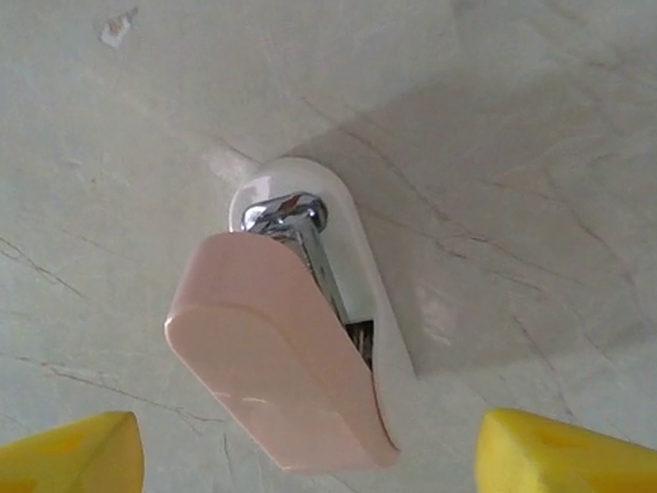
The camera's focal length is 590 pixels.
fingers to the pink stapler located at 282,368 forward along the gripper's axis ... 0.8 centimeters.
